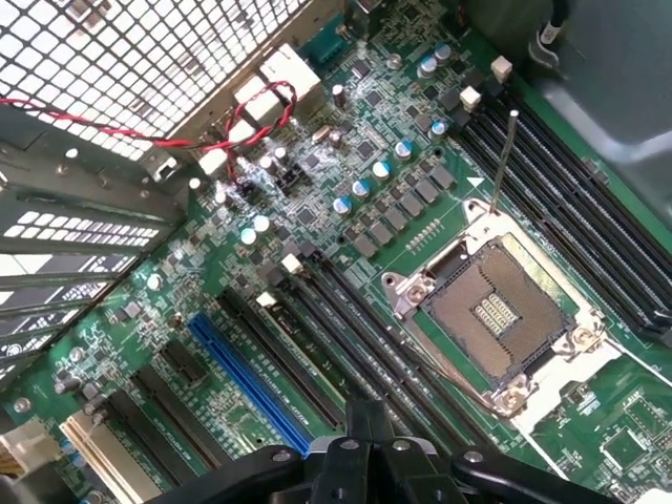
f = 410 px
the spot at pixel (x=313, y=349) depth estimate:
8.4 in.
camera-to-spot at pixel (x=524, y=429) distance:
7.6 in.
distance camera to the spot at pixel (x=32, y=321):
7.5 in.
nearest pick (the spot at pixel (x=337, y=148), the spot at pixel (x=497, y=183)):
The spot at pixel (x=497, y=183).
